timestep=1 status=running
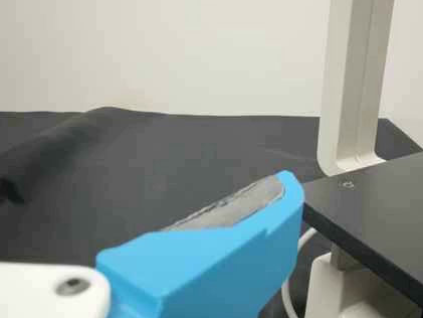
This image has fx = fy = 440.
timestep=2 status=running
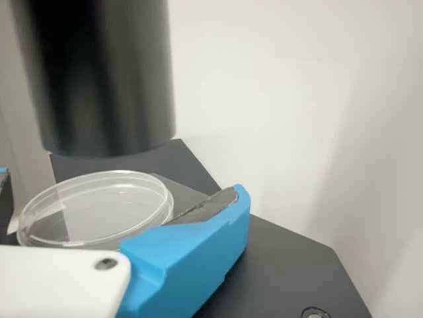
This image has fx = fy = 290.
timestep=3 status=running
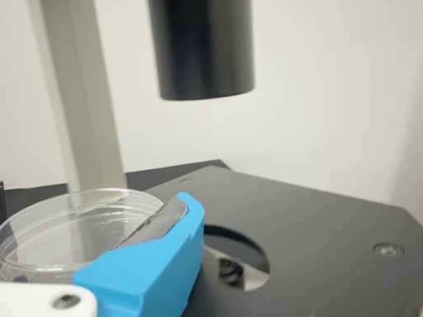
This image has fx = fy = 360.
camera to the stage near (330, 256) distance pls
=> roughly 15.8 cm
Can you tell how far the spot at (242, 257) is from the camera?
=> roughly 16.6 cm
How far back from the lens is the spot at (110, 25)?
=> roughly 81.5 cm
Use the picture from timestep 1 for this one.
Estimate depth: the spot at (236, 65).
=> roughly 96.5 cm
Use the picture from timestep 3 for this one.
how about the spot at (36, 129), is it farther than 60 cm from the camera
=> yes
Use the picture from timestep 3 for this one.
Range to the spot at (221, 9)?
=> roughly 13.9 cm
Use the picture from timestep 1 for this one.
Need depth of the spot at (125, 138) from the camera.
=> roughly 87.9 cm
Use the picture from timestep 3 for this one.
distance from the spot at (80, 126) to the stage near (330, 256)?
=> roughly 18.3 cm
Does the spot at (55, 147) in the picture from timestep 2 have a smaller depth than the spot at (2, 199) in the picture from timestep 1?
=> yes
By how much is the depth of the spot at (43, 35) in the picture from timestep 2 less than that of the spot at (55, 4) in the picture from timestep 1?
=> 90.5 cm
